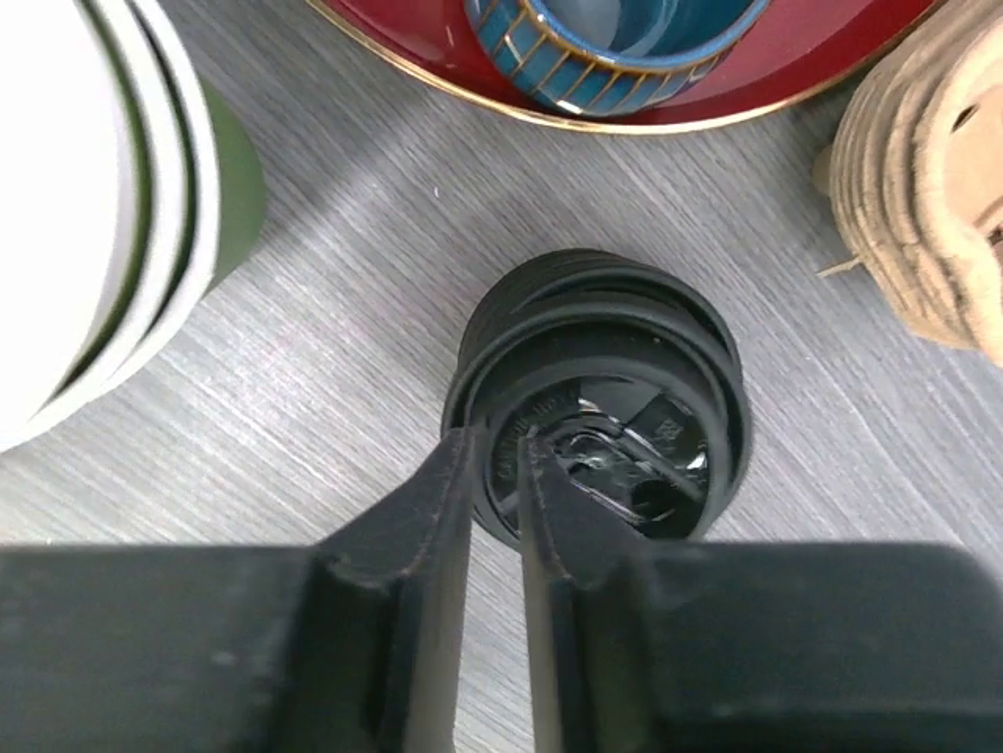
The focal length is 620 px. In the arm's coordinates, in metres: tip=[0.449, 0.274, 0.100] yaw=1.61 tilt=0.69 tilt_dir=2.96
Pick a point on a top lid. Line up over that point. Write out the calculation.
Top lid: at (604, 322)
Where the gripper would land: (486, 438)
Offset right in the picture: about 0.032 m
Offset up in the picture: about 0.029 m
Picture right, in the arm's axes = (cos(yaw), sin(yaw)) = (cos(1.61), sin(1.61)) = (-0.039, 0.999)
Picture up, in the arm's axes = (-sin(yaw), cos(yaw)) = (-0.999, -0.039)
Move = offset right * picture right + offset up * picture up = 0.032 * (-0.039, 0.999) + 0.029 * (-0.999, -0.039) = (-0.030, 0.031) m
New position = tip + move = (0.449, 0.274) + (-0.030, 0.031) = (0.419, 0.305) m
Distance to move = sqrt((-0.030)^2 + 0.031^2) = 0.043 m
Lined up before moving (within 0.02 m)? 0.043 >= 0.02, so no
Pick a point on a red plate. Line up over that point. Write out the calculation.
Red plate: at (416, 43)
Where the gripper would land: (486, 438)
Offset right in the picture: about -0.013 m
Offset up in the picture: about 0.112 m
Picture right, in the arm's axes = (cos(yaw), sin(yaw)) = (cos(1.61), sin(1.61)) = (-0.039, 0.999)
Picture up, in the arm's axes = (-sin(yaw), cos(yaw)) = (-0.999, -0.039)
Move = offset right * picture right + offset up * picture up = -0.013 * (-0.039, 0.999) + 0.112 * (-0.999, -0.039) = (-0.111, -0.017) m
New position = tip + move = (0.449, 0.274) + (-0.111, -0.017) = (0.338, 0.257) m
Distance to move = sqrt((-0.111)^2 + (-0.017)^2) = 0.112 m
Lined up before moving (within 0.02 m)? 0.112 >= 0.02, so no
